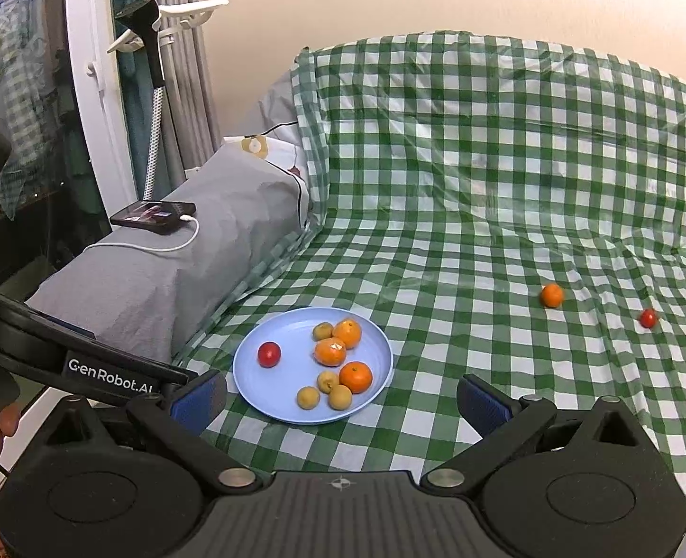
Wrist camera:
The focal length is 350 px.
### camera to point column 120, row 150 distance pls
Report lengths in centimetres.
approximately 94.3 centimetres

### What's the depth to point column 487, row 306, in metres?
approximately 0.513 metres

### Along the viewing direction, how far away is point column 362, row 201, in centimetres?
approximately 77.4 centimetres

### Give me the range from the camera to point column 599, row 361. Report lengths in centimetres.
approximately 38.5 centimetres

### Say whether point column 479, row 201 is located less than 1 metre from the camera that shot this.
yes

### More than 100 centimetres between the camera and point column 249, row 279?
no

